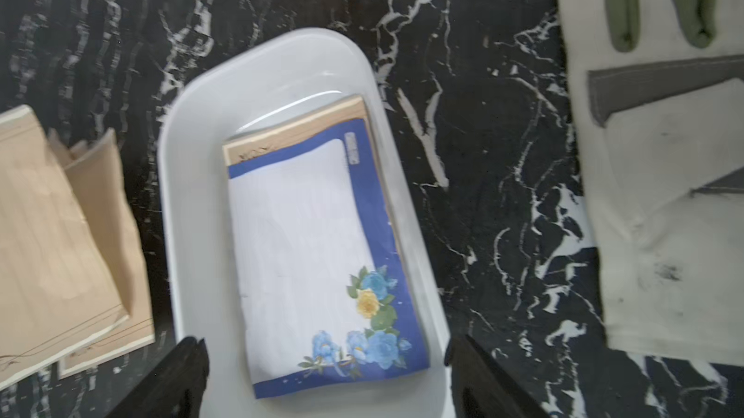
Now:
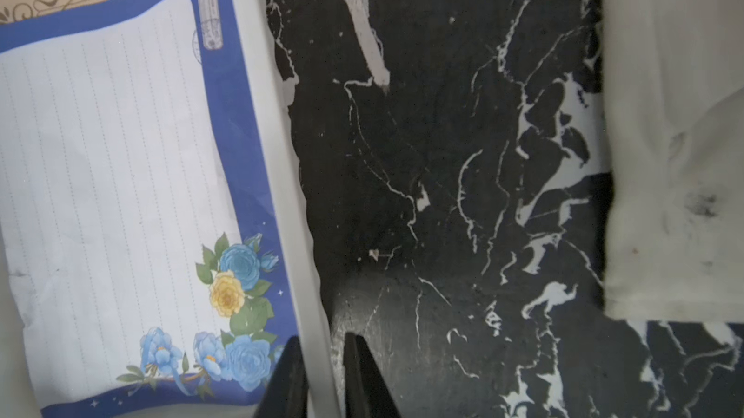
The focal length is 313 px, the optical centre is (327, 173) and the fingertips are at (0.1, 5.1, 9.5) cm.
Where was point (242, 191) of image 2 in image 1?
[373, 240]
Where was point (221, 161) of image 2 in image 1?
[360, 224]
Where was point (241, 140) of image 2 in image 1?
[372, 212]
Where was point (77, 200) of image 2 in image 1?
[277, 251]
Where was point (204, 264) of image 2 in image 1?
[352, 286]
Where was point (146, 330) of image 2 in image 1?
[315, 332]
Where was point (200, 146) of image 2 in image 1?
[348, 216]
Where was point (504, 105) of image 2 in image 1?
[521, 201]
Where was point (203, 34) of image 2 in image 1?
[349, 157]
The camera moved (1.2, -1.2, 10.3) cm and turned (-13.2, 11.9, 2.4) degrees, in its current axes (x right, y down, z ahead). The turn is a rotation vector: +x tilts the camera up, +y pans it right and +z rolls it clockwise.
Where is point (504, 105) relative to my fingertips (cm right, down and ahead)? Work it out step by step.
Match in image 1: (521, 201)
Lens distortion: small
Without the rotation = (521, 201) rotated by (13.2, -11.9, -2.4) degrees = (441, 123)
Shift in x = 441 - 504 = -63 px
Pixels from centre = 441 - 327 = 114 px
Depth = (focal length * move right - pixels from centre * move ahead) / shift = (313 * 1.2 - 114 * 10.3) / (-63) = (375.6 - 1174.2) / (-63) = -798.6 / (-63) = 12.7 cm
Right of the camera ~ 7.3 cm
Down from the camera ~ -2.6 cm
From the fingertips = (right, down, depth) - fingertips = (7.3, -2.6, 12.7) - (0.1, 5.1, 9.5) = (7.2, -7.7, 3.2) cm
Between the fingers? no
